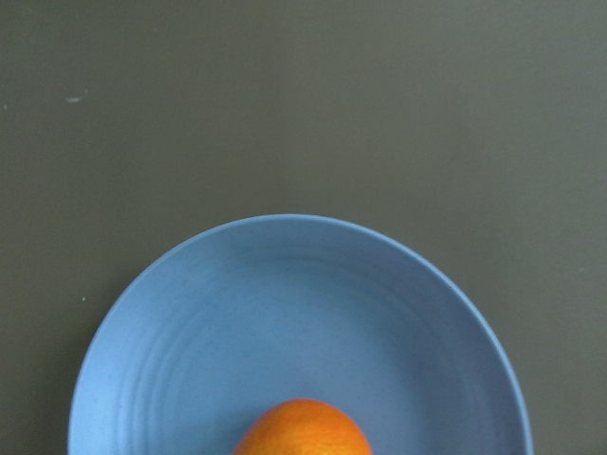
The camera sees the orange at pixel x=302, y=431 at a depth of 202 millimeters.
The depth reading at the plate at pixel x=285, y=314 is 246 millimeters.
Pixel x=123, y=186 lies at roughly 279 millimeters from the camera.
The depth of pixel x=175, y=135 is 276 millimeters.
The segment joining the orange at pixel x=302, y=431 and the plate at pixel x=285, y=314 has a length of 64 millimeters.
